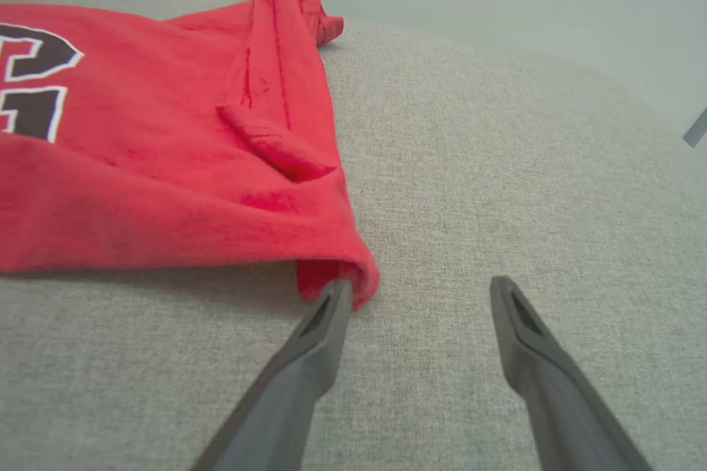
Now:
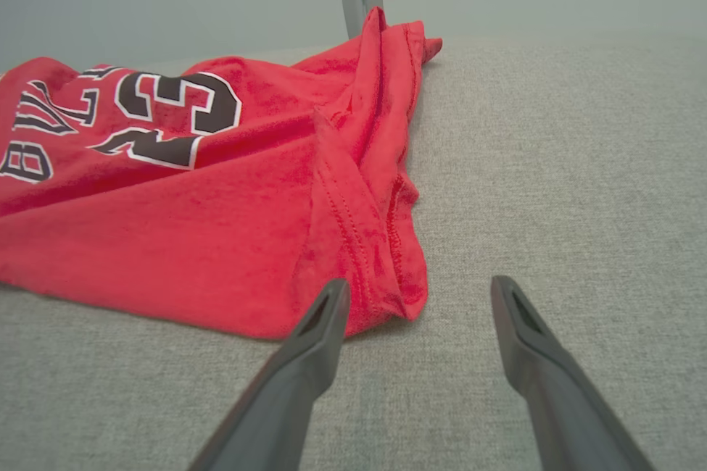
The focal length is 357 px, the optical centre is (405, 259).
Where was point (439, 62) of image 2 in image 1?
[341, 46]
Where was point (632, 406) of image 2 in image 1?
[447, 452]
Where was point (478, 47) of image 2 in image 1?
[388, 39]
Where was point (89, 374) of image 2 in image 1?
out of view
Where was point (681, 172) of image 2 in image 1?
[547, 208]
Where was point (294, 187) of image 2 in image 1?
[114, 165]
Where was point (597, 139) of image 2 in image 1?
[478, 161]
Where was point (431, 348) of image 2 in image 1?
[243, 380]
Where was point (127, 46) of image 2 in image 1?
out of view
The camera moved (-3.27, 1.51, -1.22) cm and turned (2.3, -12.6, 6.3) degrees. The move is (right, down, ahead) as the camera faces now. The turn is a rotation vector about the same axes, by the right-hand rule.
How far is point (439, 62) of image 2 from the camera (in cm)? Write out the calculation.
Same point in image 1: (341, 46)
Lens distortion: small
Without the rotation = (341, 46) rotated by (-2.3, 12.6, -6.3) degrees = (399, 73)
Shift in x = 399 - 439 = -40 px
Pixels from centre = 399 - 405 = -6 px
Depth = (focal length * move right - pixels from centre * move ahead) / shift = (357 * (-3.27) - (-6) * (-1.22)) / (-40) = (-1167.39 - 7.32) / (-40) = -1174.71 / (-40) = 29.4 cm
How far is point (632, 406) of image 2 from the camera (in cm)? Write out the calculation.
Same point in image 1: (447, 452)
Lens distortion: small
Without the rotation = (447, 452) rotated by (-2.3, 12.6, -6.3) degrees = (556, 473)
Shift in x = 556 - 632 = -76 px
Pixels from centre = 556 - 405 = 151 px
Depth = (focal length * move right - pixels from centre * move ahead) / shift = (357 * (-3.27) - 151 * (-1.22)) / (-76) = (-1167.39 - (-184.22)) / (-76) = -983.17 / (-76) = 12.9 cm
